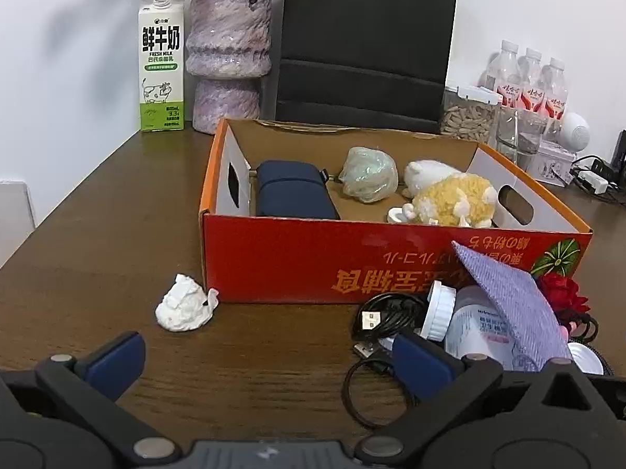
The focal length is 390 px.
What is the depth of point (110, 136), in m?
0.722
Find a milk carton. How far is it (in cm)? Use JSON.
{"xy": [161, 34], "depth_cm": 52.7}
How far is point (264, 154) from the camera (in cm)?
44.4
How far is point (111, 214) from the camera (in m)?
0.372
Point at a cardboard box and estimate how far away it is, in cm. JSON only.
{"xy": [271, 259], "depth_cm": 24.7}
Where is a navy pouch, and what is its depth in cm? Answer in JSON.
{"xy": [291, 189], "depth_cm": 36.1}
